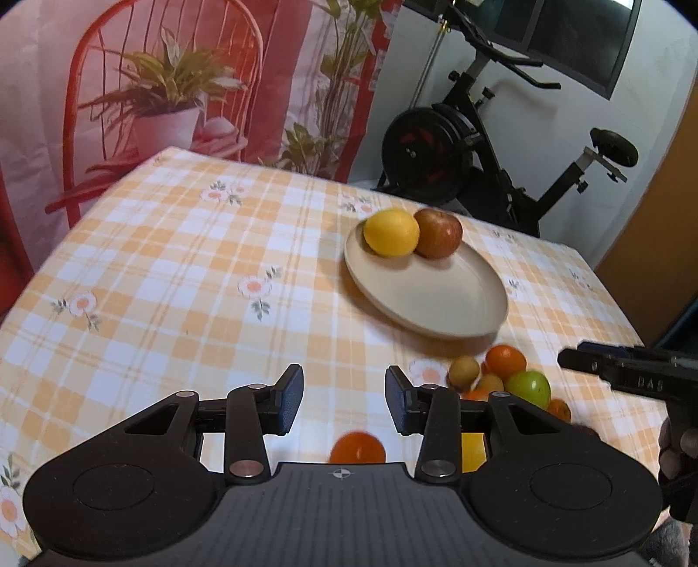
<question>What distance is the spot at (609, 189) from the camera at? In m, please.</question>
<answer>1.013 metres.</answer>
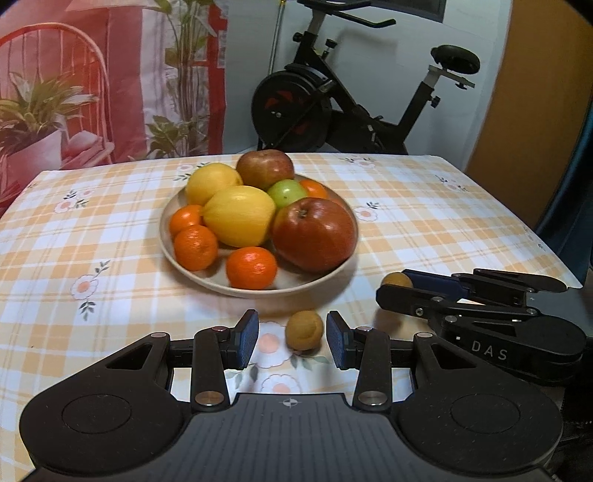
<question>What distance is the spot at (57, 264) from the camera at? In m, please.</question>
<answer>0.216 metres.</answer>
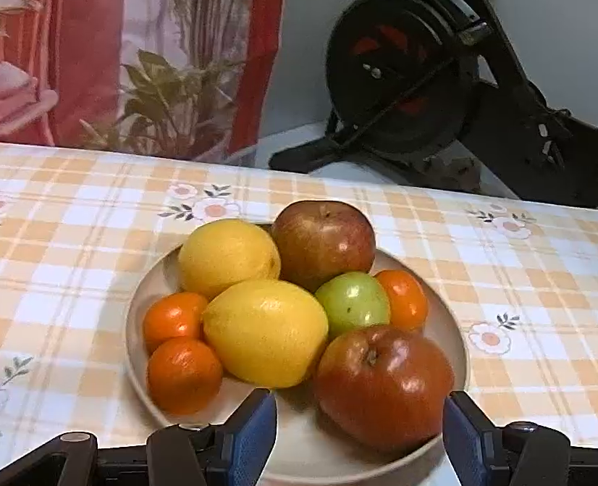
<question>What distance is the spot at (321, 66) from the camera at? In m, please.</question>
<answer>1.636 metres.</answer>
